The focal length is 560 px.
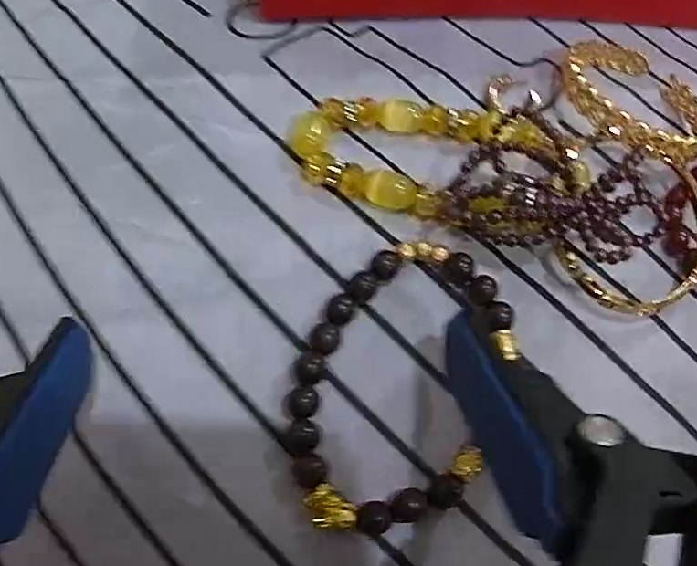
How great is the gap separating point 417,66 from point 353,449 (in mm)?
122

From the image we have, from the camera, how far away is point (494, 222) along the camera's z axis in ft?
0.484

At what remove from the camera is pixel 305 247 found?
14.5cm

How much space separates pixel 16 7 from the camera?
17.8 cm

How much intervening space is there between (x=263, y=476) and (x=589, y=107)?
13.8 centimetres

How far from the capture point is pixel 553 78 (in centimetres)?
17.9

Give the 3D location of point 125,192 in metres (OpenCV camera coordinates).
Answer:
(-0.062, -0.024, 0.148)

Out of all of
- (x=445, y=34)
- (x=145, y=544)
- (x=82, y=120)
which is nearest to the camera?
(x=145, y=544)

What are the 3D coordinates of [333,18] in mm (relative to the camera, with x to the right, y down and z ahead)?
(-3, -93, 184)

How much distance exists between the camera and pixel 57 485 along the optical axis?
0.373 feet

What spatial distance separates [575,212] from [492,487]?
0.070 m

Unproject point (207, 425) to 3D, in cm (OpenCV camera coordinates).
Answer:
(-3.1, 3.4, 12.5)

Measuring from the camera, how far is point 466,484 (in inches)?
4.84

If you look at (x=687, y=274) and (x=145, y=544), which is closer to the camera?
(x=145, y=544)

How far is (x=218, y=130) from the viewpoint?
15.9cm

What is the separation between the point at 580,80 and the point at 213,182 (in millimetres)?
118

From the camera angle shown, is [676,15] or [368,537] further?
[676,15]

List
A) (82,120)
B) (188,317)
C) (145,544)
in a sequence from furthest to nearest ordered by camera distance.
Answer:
(82,120)
(188,317)
(145,544)

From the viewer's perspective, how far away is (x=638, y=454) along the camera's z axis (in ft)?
0.247

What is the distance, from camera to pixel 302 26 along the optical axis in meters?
0.182

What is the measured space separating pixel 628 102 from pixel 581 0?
0.044 meters

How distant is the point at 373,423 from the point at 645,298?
3.33 inches

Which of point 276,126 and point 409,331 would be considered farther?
point 276,126
